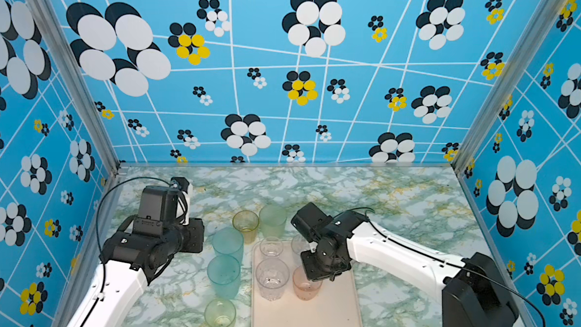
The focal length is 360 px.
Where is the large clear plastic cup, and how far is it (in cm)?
(271, 277), 95.0 cm
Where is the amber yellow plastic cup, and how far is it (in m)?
(246, 221), 1.034 m
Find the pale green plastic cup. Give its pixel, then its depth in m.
(219, 314), 0.897 m
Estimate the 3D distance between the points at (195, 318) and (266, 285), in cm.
19.8
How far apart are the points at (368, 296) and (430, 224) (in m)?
0.316
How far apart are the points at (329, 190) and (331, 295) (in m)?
0.360
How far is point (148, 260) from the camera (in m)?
0.535
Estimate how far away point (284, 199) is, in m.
1.136
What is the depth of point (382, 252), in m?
0.576
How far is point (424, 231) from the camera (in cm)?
105.9
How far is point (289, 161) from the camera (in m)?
1.274
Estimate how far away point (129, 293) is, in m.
0.498
